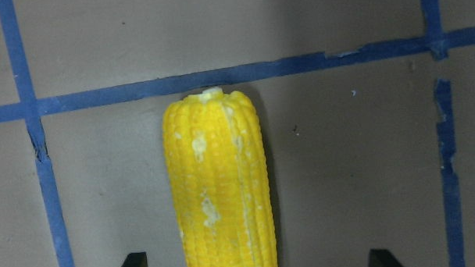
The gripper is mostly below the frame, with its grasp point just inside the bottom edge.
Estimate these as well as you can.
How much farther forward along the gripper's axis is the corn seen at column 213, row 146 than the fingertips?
0.4 inches
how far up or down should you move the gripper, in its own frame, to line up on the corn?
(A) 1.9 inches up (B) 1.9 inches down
A
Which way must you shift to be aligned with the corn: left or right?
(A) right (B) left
B
